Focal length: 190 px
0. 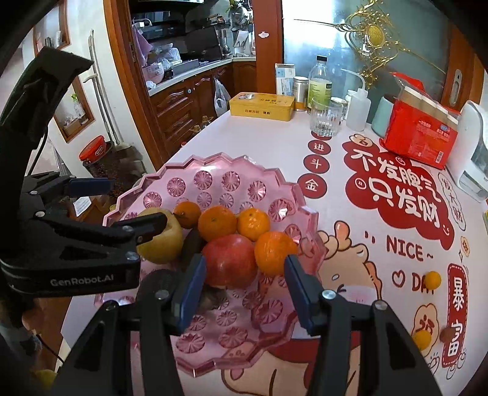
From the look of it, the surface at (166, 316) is 65mm from the camera.
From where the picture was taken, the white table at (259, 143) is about 405mm away.
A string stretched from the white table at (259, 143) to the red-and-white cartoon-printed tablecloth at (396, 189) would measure 328mm.
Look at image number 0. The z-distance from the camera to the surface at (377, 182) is 312mm.
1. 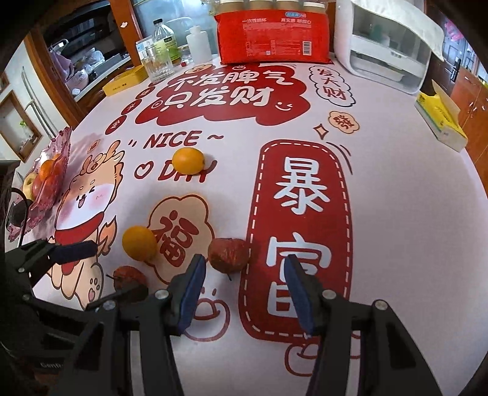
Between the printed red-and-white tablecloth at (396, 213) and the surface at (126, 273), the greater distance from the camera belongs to the printed red-and-white tablecloth at (396, 213).
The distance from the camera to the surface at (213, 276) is 147mm.
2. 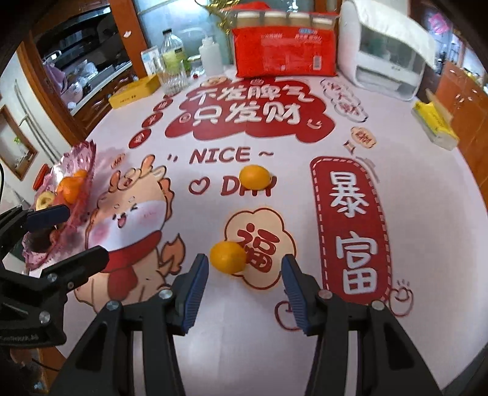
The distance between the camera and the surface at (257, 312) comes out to 163mm.
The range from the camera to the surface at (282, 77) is 403mm.
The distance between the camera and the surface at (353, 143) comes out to 257mm.
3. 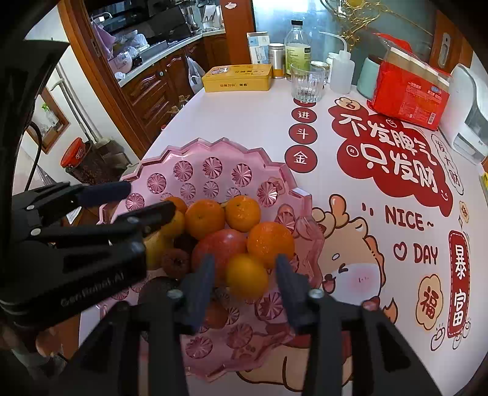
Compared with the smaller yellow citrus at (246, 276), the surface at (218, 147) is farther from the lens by 87mm.
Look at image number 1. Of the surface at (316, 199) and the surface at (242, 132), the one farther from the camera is the surface at (242, 132).
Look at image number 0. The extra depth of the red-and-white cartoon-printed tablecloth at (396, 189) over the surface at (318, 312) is 230mm.
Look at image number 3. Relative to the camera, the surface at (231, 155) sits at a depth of 229mm.
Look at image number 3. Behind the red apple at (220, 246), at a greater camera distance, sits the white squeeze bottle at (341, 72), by 175mm.
